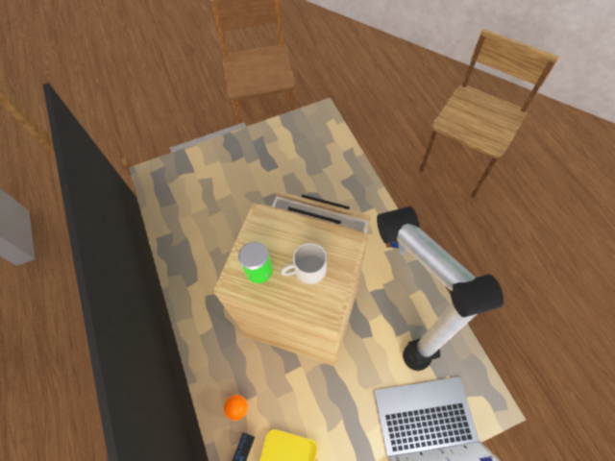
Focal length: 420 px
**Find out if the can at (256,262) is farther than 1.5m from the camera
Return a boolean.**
False

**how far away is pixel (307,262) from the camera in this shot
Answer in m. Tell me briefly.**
The camera is 1.13m from pixel (307,262).

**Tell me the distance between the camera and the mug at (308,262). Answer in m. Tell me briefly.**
Approximately 1.13m.

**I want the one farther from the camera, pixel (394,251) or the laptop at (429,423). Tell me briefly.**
The more distant is pixel (394,251).

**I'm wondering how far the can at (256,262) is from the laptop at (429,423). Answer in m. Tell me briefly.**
About 0.85m apart.

